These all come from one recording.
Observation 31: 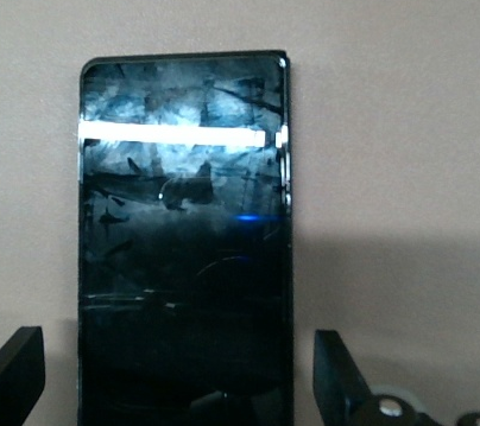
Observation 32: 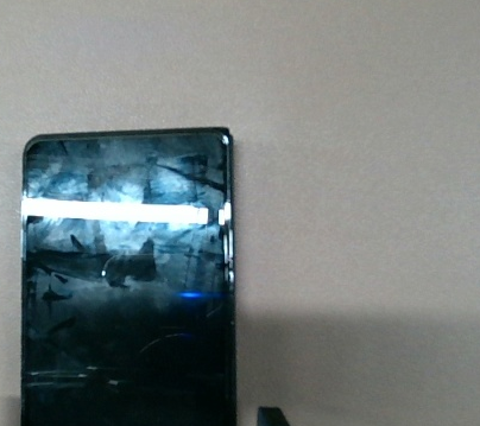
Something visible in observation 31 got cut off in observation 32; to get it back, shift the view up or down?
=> down
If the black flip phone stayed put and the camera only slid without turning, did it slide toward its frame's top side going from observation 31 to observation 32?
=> yes
